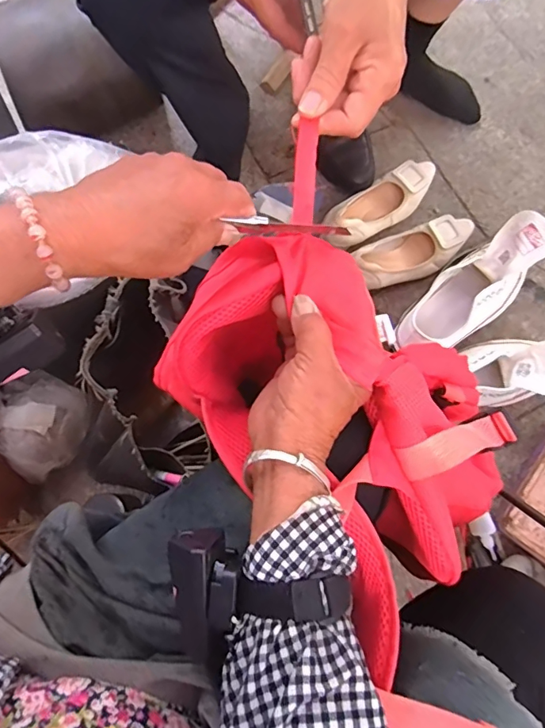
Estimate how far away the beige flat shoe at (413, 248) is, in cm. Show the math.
Edges: (362, 272), (474, 229)
Physical size across the view ≈ 20.1 cm
Apparent size = √((474 − 362)² + (272 − 229)²) = 120 px
Focal length ≈ 480 px
Distance from the camera = focal length × physical size ÷ apparent size = 480 × 20.1 ÷ 120 = 80.4 cm
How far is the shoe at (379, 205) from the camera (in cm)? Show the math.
Edges: (328, 239), (435, 170)
Physical size across the view ≈ 22.0 cm
Apparent size = √((435 − 328)² + (239 − 170)²) = 127 px
Distance from the camera = focal length × physical size ÷ apparent size = 480 × 22.0 ÷ 127 = 83.1 cm
